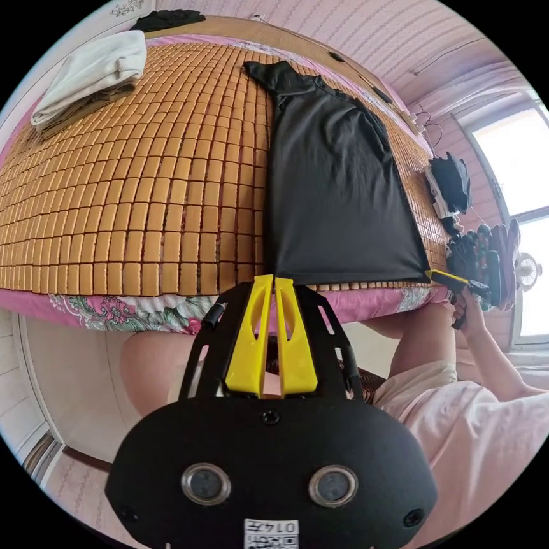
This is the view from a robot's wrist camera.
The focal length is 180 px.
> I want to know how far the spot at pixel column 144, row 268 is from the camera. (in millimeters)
207 mm, roughly.
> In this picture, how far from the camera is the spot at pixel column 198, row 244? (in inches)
The spot at pixel column 198, row 244 sits about 9.5 in away.
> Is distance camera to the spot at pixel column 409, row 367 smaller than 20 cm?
no
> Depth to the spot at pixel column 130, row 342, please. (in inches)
Maybe 8.1 in.
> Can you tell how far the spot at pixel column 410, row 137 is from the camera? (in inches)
The depth is 28.4 in.
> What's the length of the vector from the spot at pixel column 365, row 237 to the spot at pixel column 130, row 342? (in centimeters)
Around 47.6 cm.
